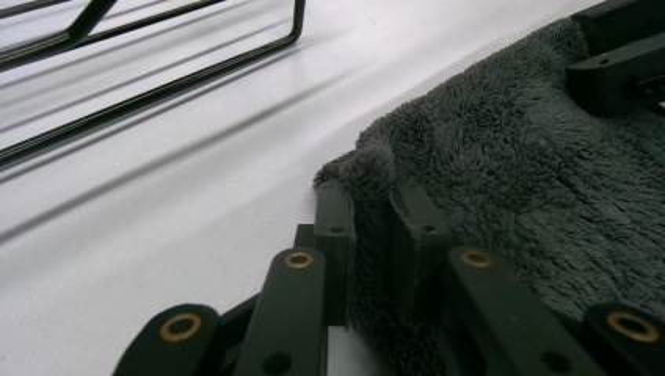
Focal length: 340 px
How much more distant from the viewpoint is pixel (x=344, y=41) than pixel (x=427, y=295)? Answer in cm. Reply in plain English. My estimate is 8.1cm.
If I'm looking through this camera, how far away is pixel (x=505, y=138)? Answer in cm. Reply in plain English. The depth is 10.1cm.
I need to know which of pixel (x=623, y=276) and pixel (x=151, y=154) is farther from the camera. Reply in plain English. Pixel (x=151, y=154) is further.
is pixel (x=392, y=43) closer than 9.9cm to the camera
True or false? false
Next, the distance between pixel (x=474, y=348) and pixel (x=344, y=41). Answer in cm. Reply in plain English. About 13.6cm.
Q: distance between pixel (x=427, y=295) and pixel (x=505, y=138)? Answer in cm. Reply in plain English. Around 5.6cm, point to point.
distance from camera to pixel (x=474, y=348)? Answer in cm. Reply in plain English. Looks like 6.3cm.
